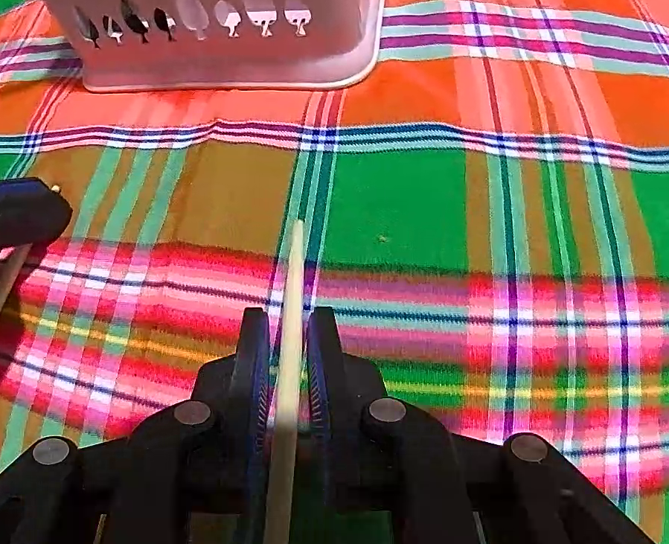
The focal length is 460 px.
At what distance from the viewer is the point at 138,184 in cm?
15.8

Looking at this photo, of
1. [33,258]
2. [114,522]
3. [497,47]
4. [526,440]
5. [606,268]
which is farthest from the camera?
[497,47]

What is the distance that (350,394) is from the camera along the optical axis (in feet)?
0.294

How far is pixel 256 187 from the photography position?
152 mm

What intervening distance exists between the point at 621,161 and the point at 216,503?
16.0 centimetres

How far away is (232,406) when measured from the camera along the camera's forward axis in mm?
84

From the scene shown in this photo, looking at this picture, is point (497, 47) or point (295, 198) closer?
point (295, 198)

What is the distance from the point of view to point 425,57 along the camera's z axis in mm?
171

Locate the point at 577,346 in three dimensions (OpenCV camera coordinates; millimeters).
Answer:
(70, 23, 118)

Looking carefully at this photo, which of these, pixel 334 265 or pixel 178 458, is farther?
pixel 334 265

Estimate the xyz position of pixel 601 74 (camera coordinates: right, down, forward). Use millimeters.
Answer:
(116, -77, 156)

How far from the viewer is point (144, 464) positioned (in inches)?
2.60

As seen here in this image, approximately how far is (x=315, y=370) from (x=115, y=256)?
0.088 m

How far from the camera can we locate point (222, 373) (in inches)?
3.78

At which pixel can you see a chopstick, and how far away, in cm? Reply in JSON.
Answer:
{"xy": [287, 378], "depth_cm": 11.3}

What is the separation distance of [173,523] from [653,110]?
20.3cm

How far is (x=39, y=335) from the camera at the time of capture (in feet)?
0.444

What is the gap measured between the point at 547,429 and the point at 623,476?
0.030m
